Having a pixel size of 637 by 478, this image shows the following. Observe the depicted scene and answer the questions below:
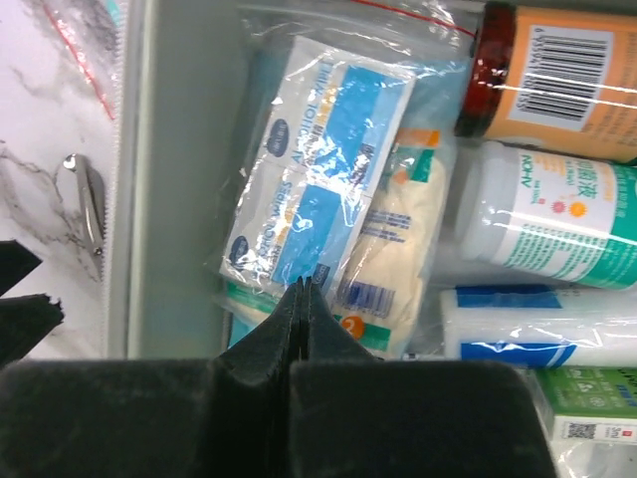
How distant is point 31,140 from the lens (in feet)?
0.746

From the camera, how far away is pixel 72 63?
211 millimetres

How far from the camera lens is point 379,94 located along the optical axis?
15.1 centimetres

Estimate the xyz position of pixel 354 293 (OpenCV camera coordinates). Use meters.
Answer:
(0.013, 0.020, 0.154)

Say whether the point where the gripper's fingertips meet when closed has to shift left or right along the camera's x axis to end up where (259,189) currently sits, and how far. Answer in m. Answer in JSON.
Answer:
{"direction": "left", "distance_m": 0.019}

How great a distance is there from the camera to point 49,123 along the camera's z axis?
222mm

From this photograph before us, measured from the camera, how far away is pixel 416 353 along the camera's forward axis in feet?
0.589

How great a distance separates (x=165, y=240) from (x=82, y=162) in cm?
12.6

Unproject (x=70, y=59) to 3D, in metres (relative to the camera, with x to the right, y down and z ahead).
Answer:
(-0.137, -0.100, 0.211)

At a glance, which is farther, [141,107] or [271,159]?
[271,159]

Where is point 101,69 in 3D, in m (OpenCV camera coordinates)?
(-0.119, -0.093, 0.208)

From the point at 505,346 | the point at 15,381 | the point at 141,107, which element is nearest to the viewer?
the point at 15,381

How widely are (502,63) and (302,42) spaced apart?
81 millimetres

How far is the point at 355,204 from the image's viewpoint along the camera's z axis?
152mm

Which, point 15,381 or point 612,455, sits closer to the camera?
point 15,381

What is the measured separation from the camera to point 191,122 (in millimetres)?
138

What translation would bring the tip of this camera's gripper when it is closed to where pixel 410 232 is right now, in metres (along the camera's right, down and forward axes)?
(0.041, -0.023, 0.004)

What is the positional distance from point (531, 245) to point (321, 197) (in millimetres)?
77

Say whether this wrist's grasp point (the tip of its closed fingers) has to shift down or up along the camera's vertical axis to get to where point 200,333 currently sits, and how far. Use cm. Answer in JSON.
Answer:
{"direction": "down", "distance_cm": 2.2}

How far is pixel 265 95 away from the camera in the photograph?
17.0 cm

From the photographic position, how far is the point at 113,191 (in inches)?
4.88

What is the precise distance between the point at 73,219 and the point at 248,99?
0.458 ft

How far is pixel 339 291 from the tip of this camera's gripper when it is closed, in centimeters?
1.4

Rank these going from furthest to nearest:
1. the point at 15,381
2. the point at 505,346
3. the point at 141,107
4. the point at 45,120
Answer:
the point at 45,120 > the point at 505,346 > the point at 141,107 > the point at 15,381

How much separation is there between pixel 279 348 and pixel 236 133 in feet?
0.377

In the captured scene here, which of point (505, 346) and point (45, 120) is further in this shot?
point (45, 120)

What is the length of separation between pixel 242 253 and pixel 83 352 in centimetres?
16.4
